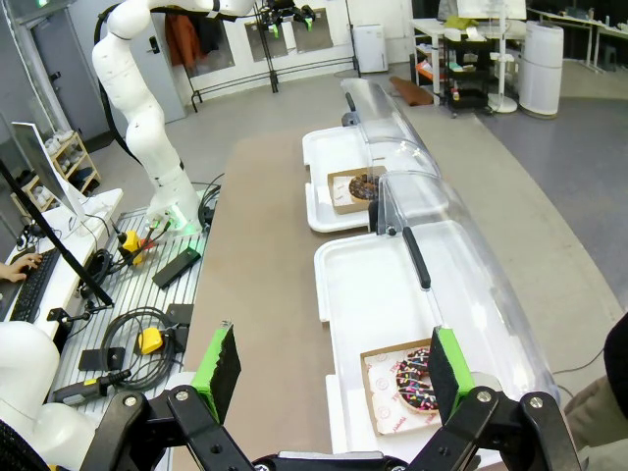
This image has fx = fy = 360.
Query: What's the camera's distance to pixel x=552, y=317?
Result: 140.3cm
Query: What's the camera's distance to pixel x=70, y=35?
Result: 293.7cm
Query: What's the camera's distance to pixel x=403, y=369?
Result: 46.3cm
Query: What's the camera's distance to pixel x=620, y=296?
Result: 134.7cm
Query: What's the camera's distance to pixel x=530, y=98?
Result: 262.4cm
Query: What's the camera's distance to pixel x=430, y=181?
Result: 56.2cm
